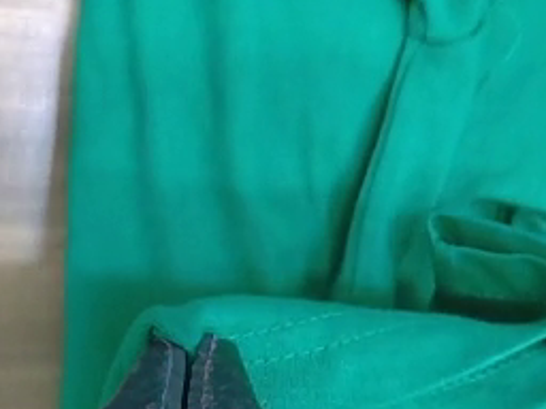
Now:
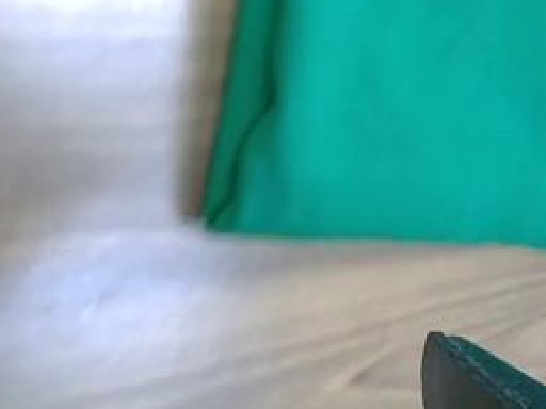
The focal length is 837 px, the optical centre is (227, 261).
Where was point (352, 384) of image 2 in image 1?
out of view
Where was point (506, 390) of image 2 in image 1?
on the gripper
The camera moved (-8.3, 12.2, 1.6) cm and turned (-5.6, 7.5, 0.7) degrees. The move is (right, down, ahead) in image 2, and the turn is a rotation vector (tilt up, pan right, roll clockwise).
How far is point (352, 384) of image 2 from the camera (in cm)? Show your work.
In image 1: out of view, so can't triangulate
Depth: about 25.2 cm
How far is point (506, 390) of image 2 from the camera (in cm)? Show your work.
In image 1: it moves with the camera, so can't triangulate
Depth: about 11.2 cm
